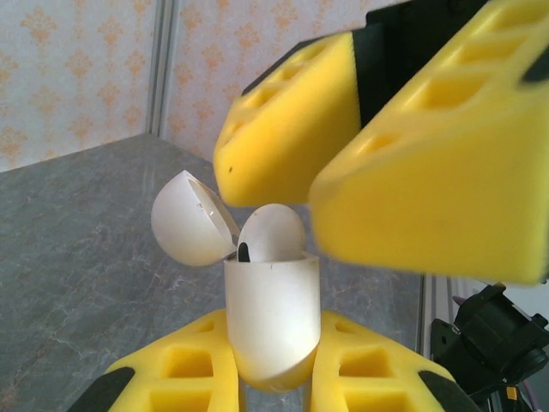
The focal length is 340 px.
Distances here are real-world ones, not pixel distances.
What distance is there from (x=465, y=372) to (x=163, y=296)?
0.39 metres

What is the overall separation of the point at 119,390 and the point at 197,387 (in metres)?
0.01

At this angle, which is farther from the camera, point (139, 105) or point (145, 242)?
point (139, 105)

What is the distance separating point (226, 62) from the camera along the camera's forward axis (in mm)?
748

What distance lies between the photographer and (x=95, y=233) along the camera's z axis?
497 mm

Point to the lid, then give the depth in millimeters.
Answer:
(187,221), 68 millimeters

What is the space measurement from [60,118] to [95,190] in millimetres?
184

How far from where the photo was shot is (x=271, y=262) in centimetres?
6.7

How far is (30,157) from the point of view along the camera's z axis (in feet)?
2.04

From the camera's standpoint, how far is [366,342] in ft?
0.23

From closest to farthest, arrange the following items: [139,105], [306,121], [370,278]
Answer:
[306,121], [370,278], [139,105]

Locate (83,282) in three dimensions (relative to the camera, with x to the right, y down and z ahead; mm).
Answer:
(-234, 95, 419)

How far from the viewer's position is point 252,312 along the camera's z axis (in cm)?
6.6

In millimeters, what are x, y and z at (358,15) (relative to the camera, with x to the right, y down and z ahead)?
(162, -349, 613)

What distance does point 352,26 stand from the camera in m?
0.62

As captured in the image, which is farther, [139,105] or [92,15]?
[139,105]

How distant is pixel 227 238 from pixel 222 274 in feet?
1.45

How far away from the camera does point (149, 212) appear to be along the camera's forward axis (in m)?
0.58

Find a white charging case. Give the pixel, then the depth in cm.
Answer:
(270, 309), 6.5 cm
